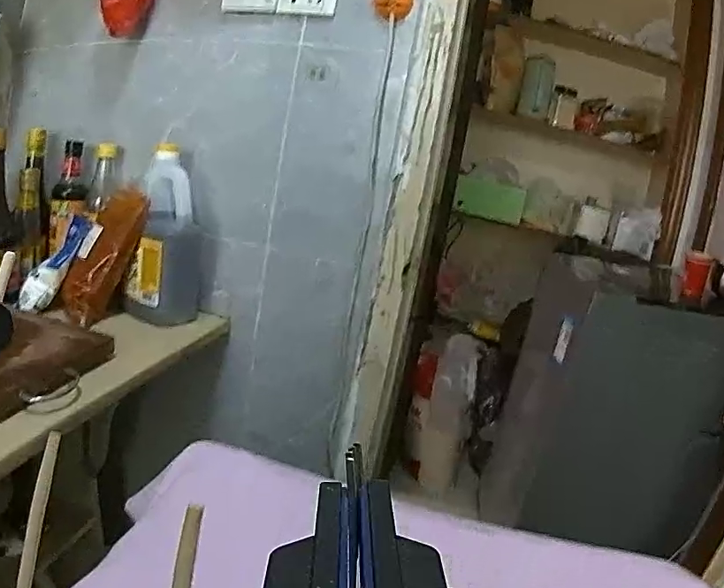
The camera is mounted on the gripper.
Camera distance of point x=26, y=193?
Answer: About 72.8 cm.
Determine whether point x=247, y=160 is positioned at a distance of less than 40 cm from the camera.
Answer: No.
Depth check: is point x=119, y=135 in front of point x=676, y=447 from the camera's point of view?
Answer: Yes.
How far away from the viewer does point x=496, y=359 sit?
Answer: About 177.3 cm.
What's the range from the camera to point x=327, y=210?
Answer: About 74.8 cm.
Report the depth value at point x=432, y=423.
Answer: About 170.7 cm.
Tell me how far it is between point x=432, y=423 and point x=496, y=359.
Answer: About 30.5 cm.
